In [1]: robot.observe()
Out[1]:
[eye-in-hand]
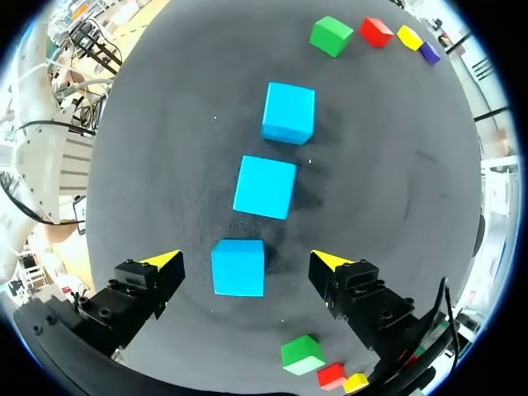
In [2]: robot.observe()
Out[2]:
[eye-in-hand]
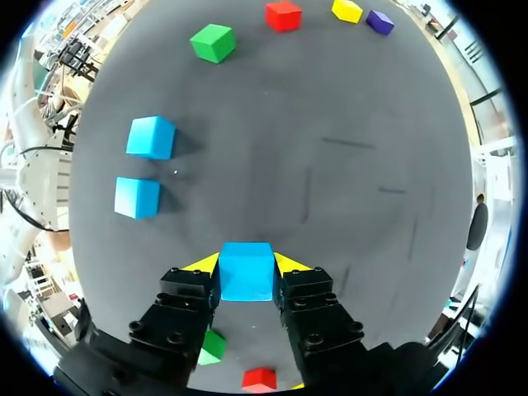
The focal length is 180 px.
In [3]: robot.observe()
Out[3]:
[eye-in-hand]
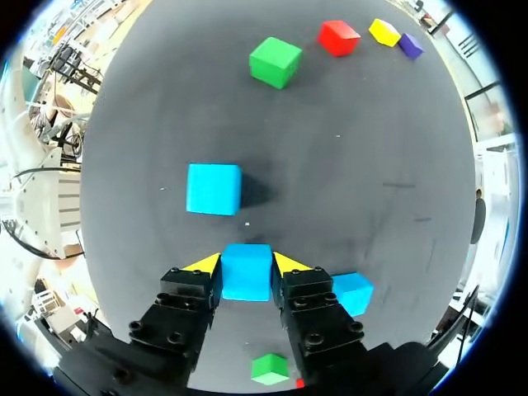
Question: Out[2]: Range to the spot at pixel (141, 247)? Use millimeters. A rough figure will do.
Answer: 142

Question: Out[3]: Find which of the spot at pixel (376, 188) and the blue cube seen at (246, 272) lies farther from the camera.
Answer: spot at pixel (376, 188)

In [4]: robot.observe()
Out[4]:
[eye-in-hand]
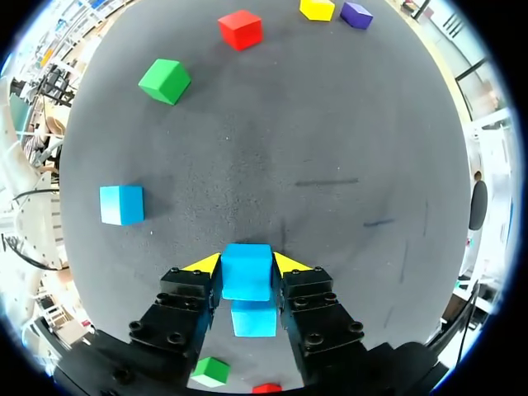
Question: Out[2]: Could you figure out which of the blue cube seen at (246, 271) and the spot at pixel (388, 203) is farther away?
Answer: spot at pixel (388, 203)

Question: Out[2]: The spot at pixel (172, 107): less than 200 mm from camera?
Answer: yes

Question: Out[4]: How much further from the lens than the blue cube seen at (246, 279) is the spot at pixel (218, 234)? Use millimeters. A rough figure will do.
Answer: 38

